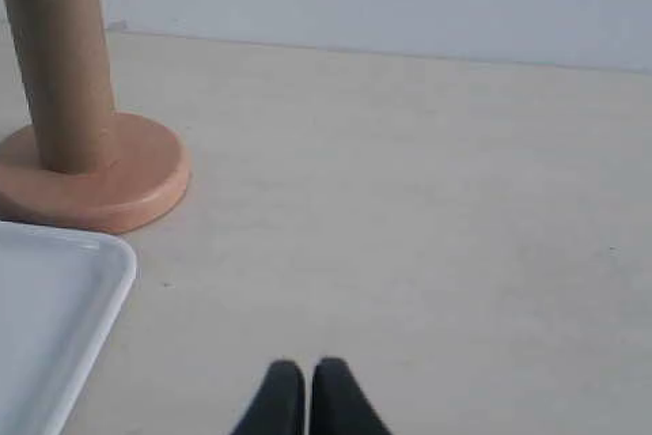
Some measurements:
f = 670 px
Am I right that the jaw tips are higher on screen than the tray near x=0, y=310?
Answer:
no
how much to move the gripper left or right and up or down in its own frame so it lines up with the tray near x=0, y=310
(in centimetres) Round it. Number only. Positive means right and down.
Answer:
(-16, 9)
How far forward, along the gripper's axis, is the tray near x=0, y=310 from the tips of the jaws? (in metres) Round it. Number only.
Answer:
0.22
